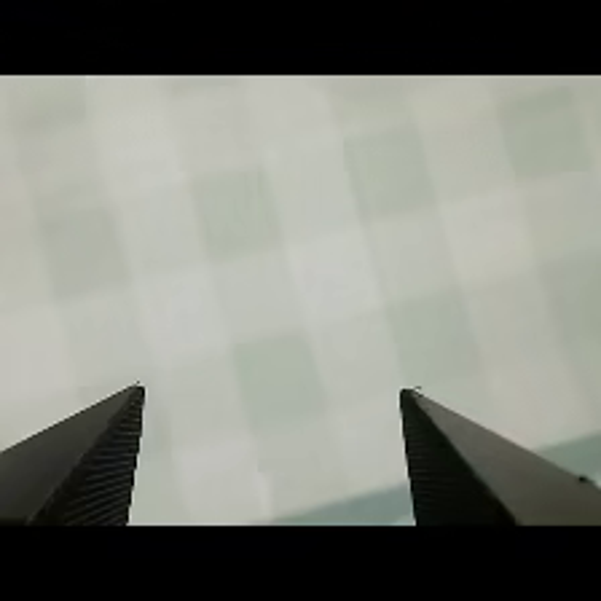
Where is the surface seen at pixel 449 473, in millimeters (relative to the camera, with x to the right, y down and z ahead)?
(25, 24, 94)

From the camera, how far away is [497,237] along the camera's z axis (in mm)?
304

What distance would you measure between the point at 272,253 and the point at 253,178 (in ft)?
0.121

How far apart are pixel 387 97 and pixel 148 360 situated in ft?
0.552

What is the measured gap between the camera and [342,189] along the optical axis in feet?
1.002

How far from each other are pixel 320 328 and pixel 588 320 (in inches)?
4.93

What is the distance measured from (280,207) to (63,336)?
0.397 ft

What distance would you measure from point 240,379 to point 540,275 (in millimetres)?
150

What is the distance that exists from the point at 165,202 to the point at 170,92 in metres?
0.052

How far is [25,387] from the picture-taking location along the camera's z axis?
309mm

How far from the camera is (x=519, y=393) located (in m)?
0.301

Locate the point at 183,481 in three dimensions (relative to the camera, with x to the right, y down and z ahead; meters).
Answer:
(-0.045, 0.080, 0.304)

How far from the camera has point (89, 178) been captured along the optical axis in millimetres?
308

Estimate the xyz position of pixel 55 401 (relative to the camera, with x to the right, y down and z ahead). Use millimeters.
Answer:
(-107, 43, 307)

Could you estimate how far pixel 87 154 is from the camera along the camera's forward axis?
308 mm

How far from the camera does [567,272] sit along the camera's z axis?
11.90 inches

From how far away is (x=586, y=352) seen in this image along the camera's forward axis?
301mm

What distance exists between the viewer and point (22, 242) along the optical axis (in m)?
0.310
